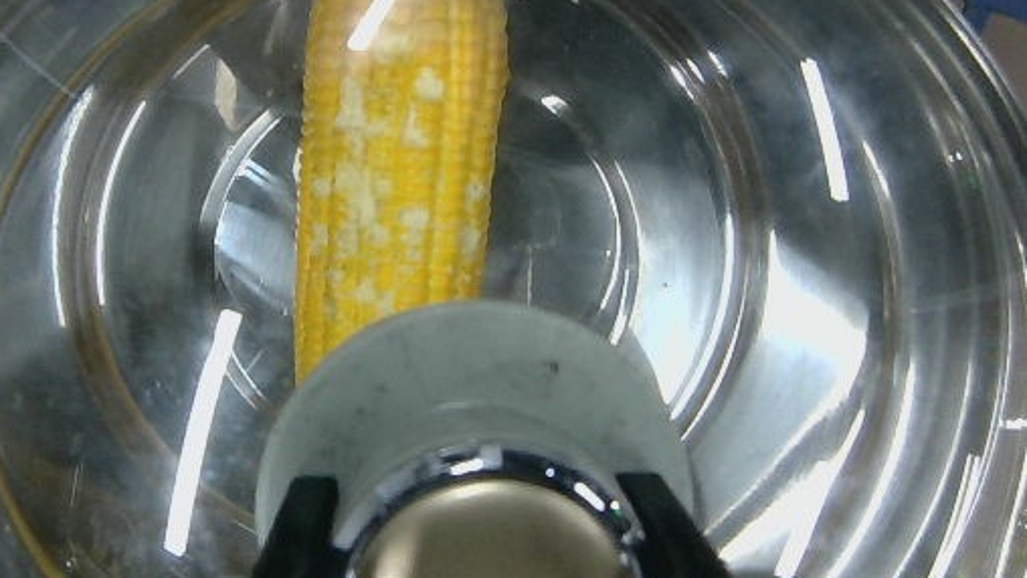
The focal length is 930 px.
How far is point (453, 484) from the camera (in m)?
0.13
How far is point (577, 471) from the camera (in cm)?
12.8
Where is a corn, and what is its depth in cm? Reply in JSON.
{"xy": [407, 93], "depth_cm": 22.4}
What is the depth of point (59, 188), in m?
0.23
